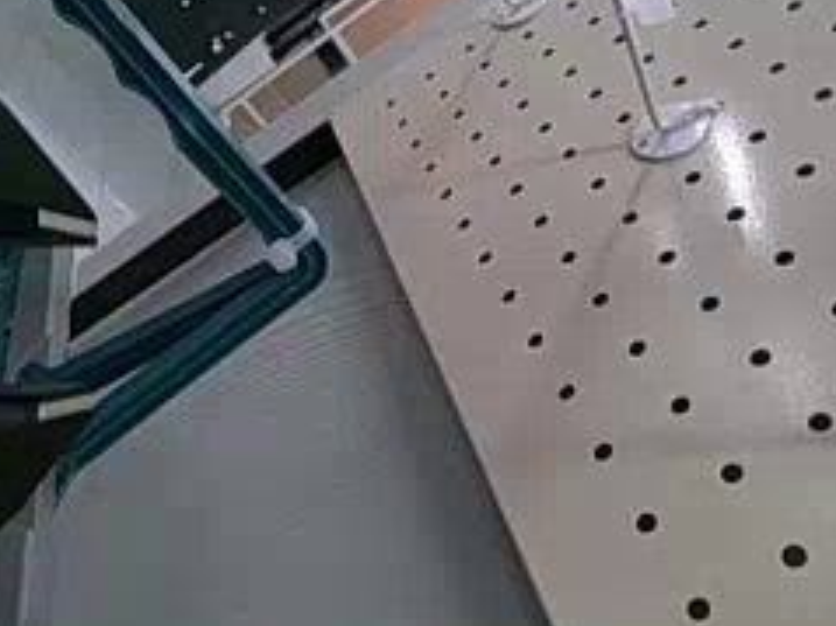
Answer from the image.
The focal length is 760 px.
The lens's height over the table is 24.5 centimetres.
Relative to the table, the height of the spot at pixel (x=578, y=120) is 2.8 centimetres.
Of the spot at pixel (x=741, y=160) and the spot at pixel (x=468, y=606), the spot at pixel (x=741, y=160) is higher.
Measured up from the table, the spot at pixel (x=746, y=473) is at 2.8 centimetres.
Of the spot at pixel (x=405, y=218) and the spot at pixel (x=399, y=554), the spot at pixel (x=399, y=554) is lower.
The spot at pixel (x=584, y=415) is 2.7 centimetres above the table.
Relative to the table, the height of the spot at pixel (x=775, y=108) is 2.7 centimetres.
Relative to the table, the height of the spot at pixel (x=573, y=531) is 2.7 centimetres.
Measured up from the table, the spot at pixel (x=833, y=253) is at 2.8 centimetres.
